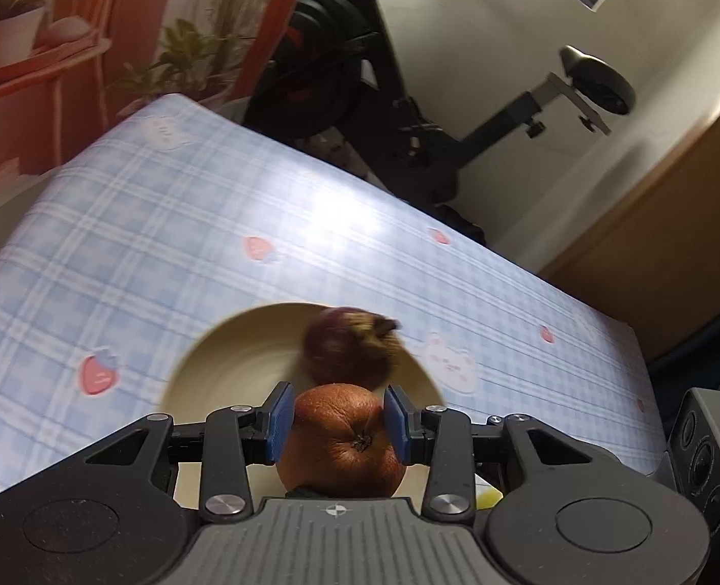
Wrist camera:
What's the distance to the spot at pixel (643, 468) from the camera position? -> Roughly 39.7 cm.
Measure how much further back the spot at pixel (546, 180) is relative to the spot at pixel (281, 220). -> Roughly 79.9 cm.
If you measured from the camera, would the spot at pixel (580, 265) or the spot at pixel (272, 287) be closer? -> The spot at pixel (272, 287).
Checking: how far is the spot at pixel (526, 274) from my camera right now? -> Roughly 49.8 cm.
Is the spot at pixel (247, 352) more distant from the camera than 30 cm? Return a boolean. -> False
